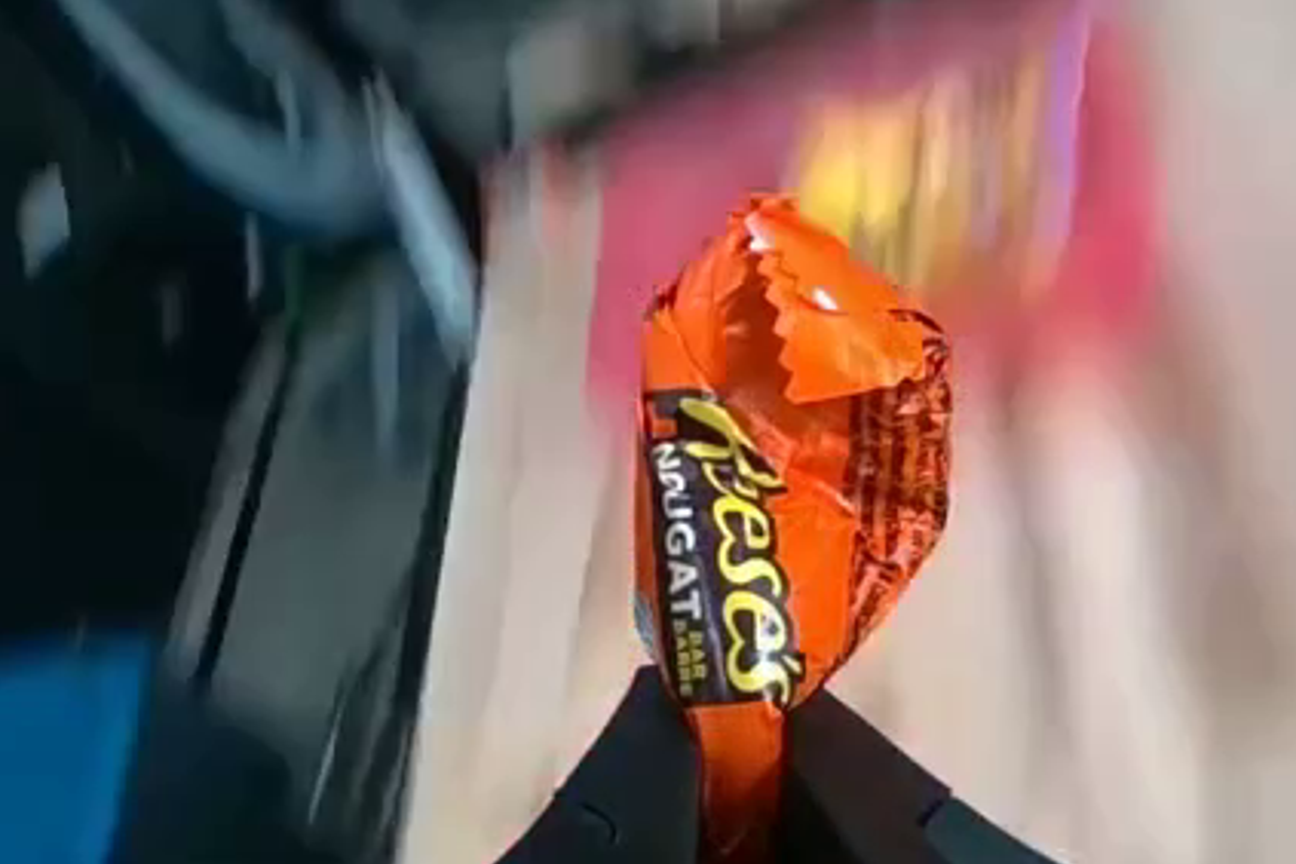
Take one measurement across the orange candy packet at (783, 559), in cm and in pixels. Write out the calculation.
Actual size ≈ 2.8 cm
Edges: (638, 554), (917, 564)
Size in the image = √((917 − 638)² + (564 − 554)²) = 279 px
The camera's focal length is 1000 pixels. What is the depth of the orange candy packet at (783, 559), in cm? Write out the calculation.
Distance from the camera = focal length × actual size / size in the image = 1000 × 2.8 / 279 = 10.0 cm
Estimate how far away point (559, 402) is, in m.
0.600
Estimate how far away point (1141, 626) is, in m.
0.361
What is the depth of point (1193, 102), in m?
0.454
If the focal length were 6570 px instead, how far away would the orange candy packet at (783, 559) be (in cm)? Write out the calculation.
Distance from the camera = focal length × actual size / size in the image = 6570 × 2.8 / 279 = 65.9 cm
